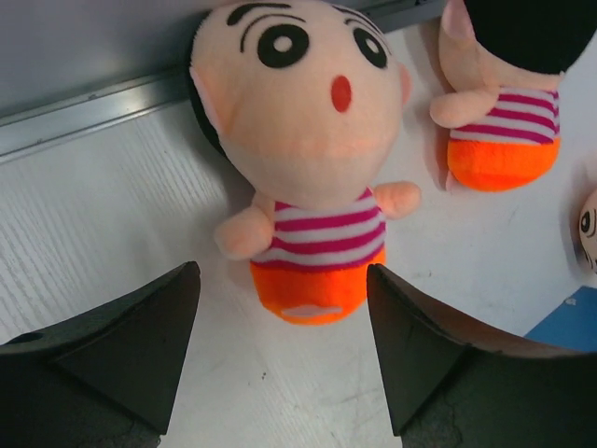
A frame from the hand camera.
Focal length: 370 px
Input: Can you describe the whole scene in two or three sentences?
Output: Plush dolls with peach skin, striped tops and orange bottoms lie on a pale grey surface, with part of another round toy at the right edge. Two dark gripper fingers reach in from the bottom of the view, on either side of the nearest doll. A grey metallic edge runs along the top left, and something blue shows at the lower right.
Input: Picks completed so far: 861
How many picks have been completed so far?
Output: So far, 861 picks have been completed.
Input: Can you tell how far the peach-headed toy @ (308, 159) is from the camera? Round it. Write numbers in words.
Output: Six inches
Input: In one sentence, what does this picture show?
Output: A gripper with two dark fingers is positioned over a soft cartoon-style doll on a light surface, with more toys nearby.
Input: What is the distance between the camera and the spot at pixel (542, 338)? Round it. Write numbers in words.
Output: Fifteen inches
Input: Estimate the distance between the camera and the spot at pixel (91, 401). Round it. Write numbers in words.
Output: Three inches
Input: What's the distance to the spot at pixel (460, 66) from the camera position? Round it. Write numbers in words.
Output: Ten inches
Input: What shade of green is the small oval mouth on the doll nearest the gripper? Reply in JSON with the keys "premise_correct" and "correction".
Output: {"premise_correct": false, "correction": "The doll's mouth is red, not green."}
